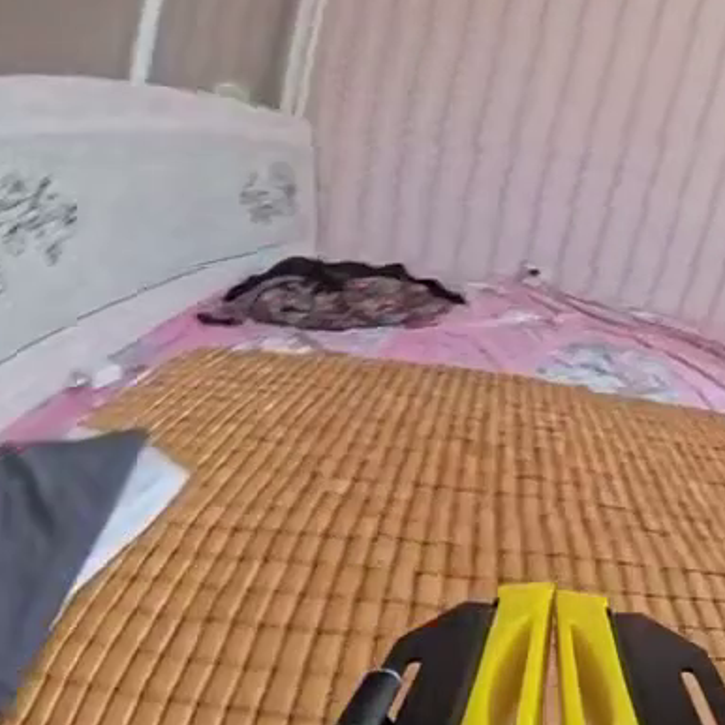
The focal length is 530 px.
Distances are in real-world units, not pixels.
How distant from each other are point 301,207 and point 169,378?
4.580 ft

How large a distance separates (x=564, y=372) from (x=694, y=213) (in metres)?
1.495

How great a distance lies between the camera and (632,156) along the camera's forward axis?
214.4 cm

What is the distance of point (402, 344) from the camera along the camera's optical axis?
133.2 cm

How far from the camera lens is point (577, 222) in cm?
227.7

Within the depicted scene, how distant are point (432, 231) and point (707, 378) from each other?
4.749ft

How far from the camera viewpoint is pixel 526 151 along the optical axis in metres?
2.274

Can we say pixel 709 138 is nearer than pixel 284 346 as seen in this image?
No

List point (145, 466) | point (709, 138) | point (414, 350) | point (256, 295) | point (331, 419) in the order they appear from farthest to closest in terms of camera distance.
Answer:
point (709, 138) > point (256, 295) > point (414, 350) > point (331, 419) > point (145, 466)

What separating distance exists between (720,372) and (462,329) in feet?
2.574

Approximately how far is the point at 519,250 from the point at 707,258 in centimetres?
85.0

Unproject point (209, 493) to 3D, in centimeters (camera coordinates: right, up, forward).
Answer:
(-20.5, -15.4, 69.6)

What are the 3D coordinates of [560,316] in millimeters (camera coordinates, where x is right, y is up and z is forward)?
(662, 184, 1805)

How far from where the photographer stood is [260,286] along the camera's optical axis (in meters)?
1.692

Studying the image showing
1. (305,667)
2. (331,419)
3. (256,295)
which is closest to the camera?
(305,667)

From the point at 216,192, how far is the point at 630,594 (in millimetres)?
1633

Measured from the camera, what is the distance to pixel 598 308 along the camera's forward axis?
6.757 feet

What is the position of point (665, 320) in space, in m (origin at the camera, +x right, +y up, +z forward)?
(1.235, 0.256, 2.059)

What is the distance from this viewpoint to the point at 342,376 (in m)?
1.114

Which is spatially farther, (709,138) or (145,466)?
(709,138)

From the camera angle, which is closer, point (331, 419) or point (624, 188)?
point (331, 419)

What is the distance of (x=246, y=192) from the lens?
1.894 metres

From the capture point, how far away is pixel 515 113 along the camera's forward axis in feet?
7.379
